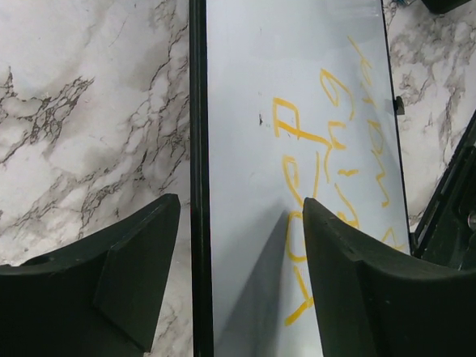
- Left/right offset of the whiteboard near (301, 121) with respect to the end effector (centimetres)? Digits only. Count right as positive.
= +4
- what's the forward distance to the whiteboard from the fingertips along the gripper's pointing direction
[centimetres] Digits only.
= 6
